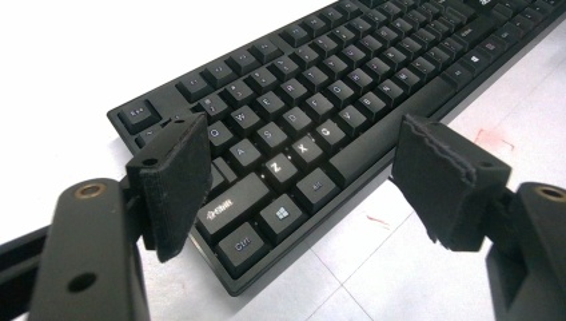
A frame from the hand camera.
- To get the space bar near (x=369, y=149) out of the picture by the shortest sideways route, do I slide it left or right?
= right
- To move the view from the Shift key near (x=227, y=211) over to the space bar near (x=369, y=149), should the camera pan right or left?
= right
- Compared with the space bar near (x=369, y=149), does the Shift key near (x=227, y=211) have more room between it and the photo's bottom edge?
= no
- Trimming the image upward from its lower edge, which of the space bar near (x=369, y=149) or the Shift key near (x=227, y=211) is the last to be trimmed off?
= the space bar
